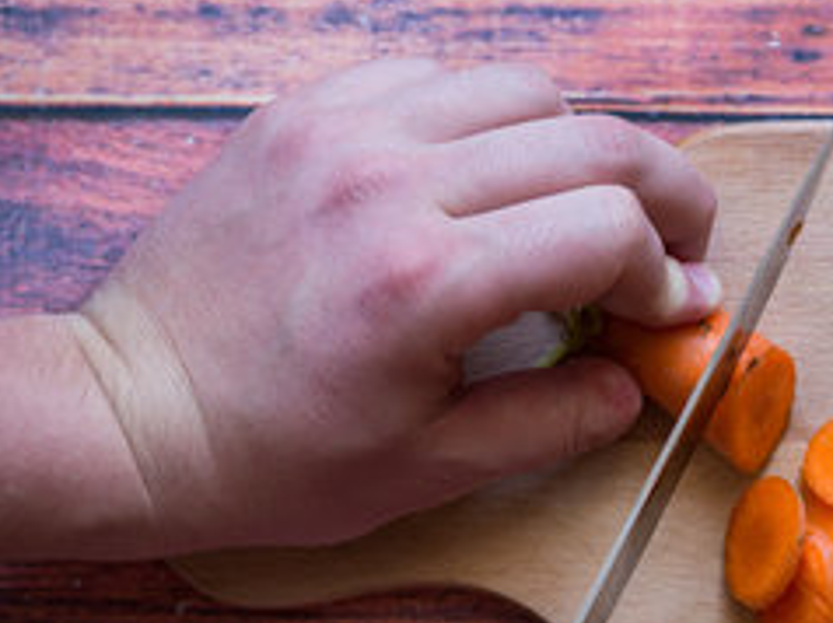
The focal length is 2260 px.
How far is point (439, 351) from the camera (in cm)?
45.5
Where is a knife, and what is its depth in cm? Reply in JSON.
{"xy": [673, 456], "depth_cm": 46.2}
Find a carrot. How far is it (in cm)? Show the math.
Location: (687, 362)
Opposite edges: (607, 320), (785, 425)
Size in pixels = √((785 − 607)² + (425 − 320)²) = 207 px
Physical size ≈ 4.4 cm
Distance from the camera = focal length × physical size ÷ size in pixels = 2260 × 4.4 ÷ 207 = 48.0 cm
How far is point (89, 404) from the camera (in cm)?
46.9
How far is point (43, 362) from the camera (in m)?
0.472
